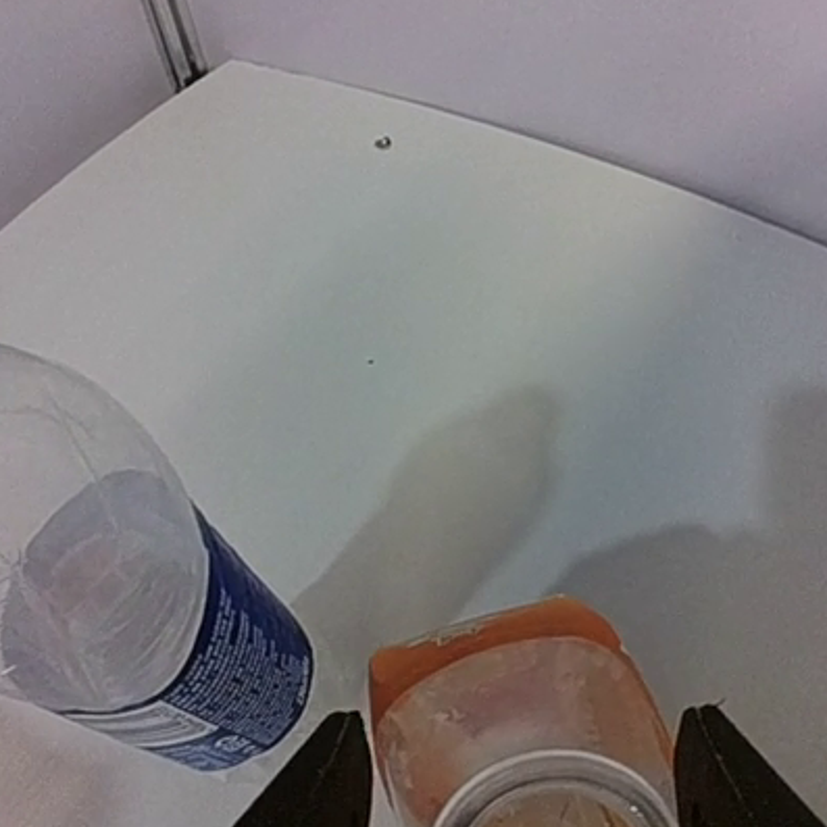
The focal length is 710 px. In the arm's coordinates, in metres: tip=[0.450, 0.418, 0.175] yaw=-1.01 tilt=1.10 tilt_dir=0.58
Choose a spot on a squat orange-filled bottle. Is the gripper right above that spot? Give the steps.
Squat orange-filled bottle: pixel (517, 725)
Going straight down, the gripper lands at: (528, 763)
Offset right in the image ≈ -0.002 m
Offset up in the image ≈ 0.007 m
Image right, in the arm's axes = (cos(yaw), sin(yaw)) = (cos(-1.01), sin(-1.01)) = (0.532, -0.847)
Image up, in the arm's axes = (-sin(yaw), cos(yaw)) = (0.847, 0.532)
Move = offset right · image right + offset up · image up = -0.002 · (0.532, -0.847) + 0.007 · (0.847, 0.532) = (0.005, 0.005) m
Target = tip + move = (0.450, 0.418) + (0.005, 0.005) = (0.455, 0.423) m
Length of the move = √(0.005² + 0.005²) = 0.007 m
Lined up (within 0.02 m)? 0.007 < 0.02, so yes
